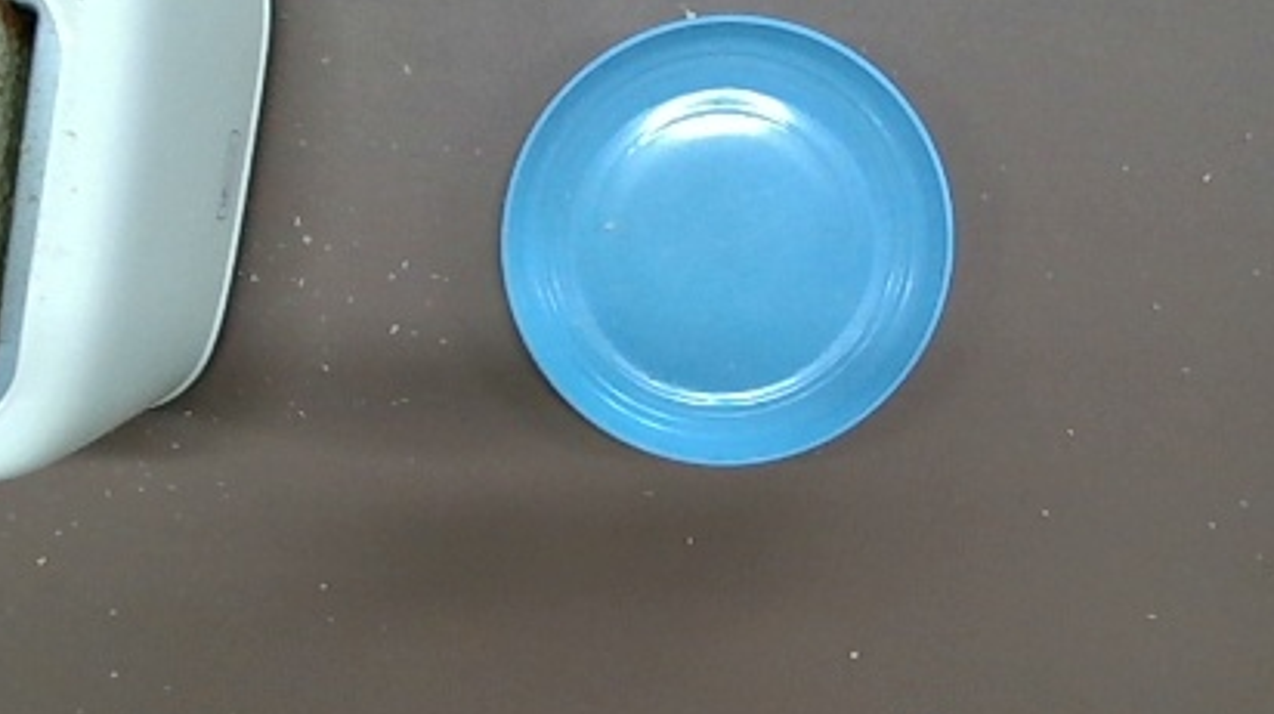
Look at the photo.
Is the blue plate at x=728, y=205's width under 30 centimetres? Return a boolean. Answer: true
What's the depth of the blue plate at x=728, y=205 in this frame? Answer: around 53.9 centimetres
